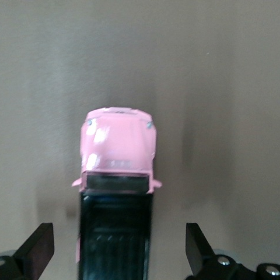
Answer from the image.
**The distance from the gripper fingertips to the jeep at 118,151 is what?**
60 millimetres

